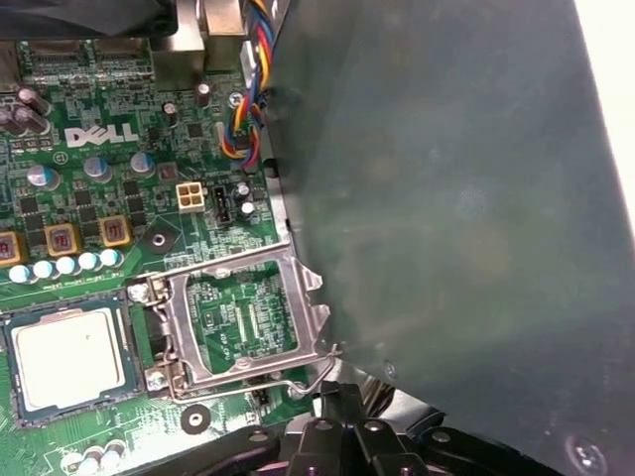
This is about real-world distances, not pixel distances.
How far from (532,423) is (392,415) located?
0.467 ft

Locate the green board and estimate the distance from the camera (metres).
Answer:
[109,168], 0.158 metres

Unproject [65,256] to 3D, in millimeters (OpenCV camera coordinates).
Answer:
(-95, 5, 147)

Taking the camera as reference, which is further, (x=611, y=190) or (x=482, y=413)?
(x=482, y=413)

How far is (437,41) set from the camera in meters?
0.071

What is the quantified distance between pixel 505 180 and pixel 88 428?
0.545 ft

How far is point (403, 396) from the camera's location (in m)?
0.201

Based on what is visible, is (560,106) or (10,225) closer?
(560,106)

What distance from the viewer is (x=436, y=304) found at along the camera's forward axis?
8.7 cm

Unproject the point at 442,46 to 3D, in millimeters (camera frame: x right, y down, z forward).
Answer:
(22, -35, 70)

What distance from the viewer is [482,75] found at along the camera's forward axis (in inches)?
2.47

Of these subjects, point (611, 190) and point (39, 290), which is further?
point (39, 290)

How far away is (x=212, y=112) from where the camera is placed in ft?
0.573

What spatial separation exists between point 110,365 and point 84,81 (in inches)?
4.50

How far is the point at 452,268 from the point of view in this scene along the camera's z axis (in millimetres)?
80

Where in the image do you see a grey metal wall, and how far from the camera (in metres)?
(456,199), 0.074 metres

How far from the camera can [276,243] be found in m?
0.177

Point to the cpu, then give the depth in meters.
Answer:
(69, 360), 0.143 meters

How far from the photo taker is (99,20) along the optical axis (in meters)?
0.111
